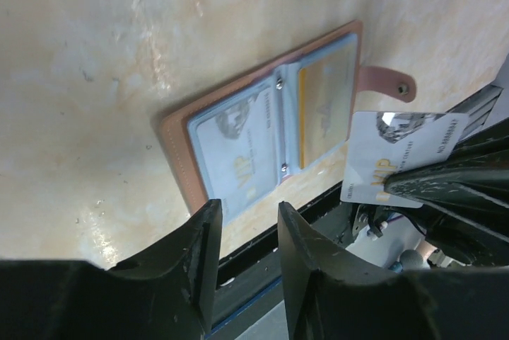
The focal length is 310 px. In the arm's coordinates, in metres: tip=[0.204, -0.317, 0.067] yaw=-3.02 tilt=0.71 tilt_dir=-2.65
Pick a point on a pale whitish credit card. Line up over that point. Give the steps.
Pale whitish credit card: at (399, 142)
Spot straight below the gripper: (200, 168)
Offset right in the picture ≈ 0.091 m
Offset up in the picture ≈ 0.016 m
Picture right, in the arm's axes = (cos(yaw), sin(yaw)) = (cos(-3.02), sin(-3.02)) = (-0.993, -0.121)
Picture up, in the arm's axes = (-sin(yaw), cos(yaw)) = (0.121, -0.993)
Move = offset right × picture right + offset up × picture up = 0.091 × (-0.993, -0.121) + 0.016 × (0.121, -0.993) = (-0.088, -0.027) m
Goal = tip + move = (0.204, -0.317) + (-0.088, -0.027) = (0.116, -0.344) m
Distance to move = √((-0.088)² + (-0.027)²) = 0.092 m
Lined up before the move (within 0.02 m)? 0.092 ≥ 0.02, so no
